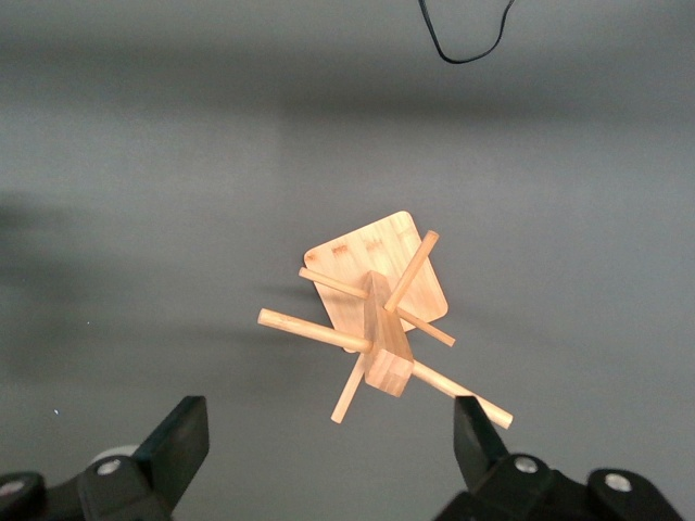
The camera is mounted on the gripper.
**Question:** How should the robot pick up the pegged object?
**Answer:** Grip the central post, avoiding the pegs.

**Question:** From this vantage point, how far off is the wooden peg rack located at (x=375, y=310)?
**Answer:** 34.5 cm

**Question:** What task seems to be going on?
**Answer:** The robot seems to be about to grasp or work with a wooden stand with pegs.

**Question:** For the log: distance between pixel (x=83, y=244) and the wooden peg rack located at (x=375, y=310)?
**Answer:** 50.1 cm

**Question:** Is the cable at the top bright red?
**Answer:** No, the cable at the top is black.

